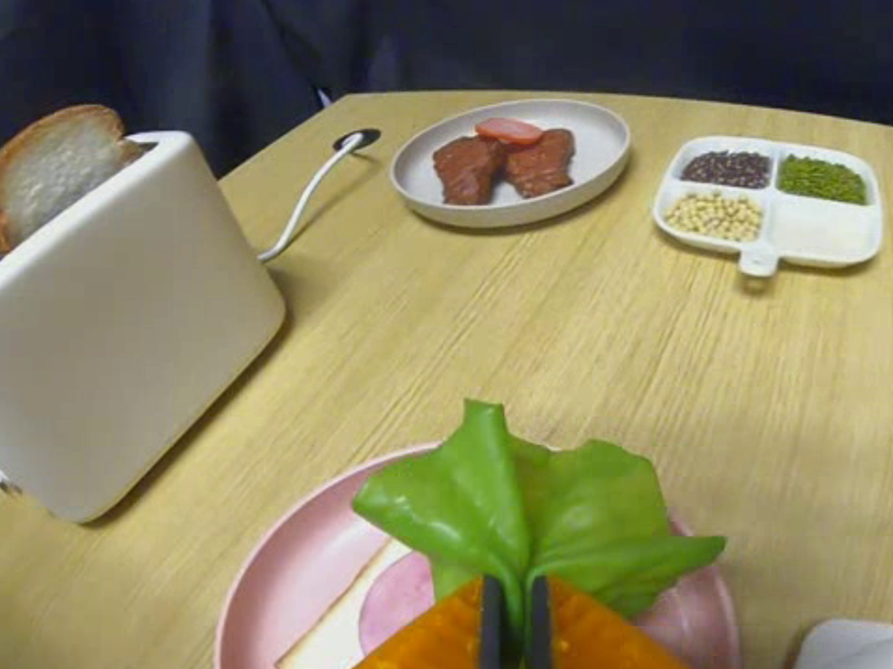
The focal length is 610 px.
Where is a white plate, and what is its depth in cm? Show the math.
Position in the image: (555, 113)
Opposite edges: (390, 174), (629, 152)
Size in the image = √((629 - 390)² + (174 - 152)²) = 240 px
Physical size ≈ 20.8 cm
Distance from the camera = focal length · physical size / size in the image = 610 · 20.8 / 240 = 52.9 cm
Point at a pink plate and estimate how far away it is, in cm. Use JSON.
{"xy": [299, 570], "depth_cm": 22.4}
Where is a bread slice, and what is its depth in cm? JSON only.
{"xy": [58, 159], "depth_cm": 23.3}
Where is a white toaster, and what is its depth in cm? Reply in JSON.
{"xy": [75, 342], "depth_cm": 24.9}
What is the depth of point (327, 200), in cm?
54.3
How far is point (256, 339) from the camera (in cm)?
36.3
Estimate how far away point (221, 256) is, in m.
0.321
